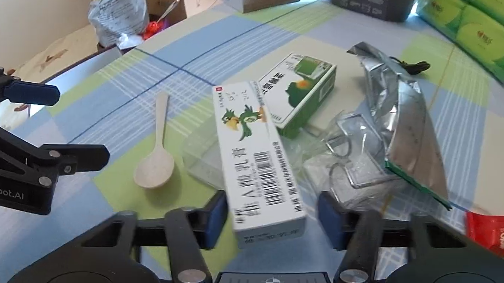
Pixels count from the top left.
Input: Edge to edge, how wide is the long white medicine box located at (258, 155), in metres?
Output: Best guess: 0.038 metres.
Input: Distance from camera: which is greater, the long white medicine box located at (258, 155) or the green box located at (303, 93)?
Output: It's the green box.
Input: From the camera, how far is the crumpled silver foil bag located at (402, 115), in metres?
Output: It's 0.190 metres away.
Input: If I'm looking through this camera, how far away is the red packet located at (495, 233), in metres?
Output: Depth: 0.154 metres.
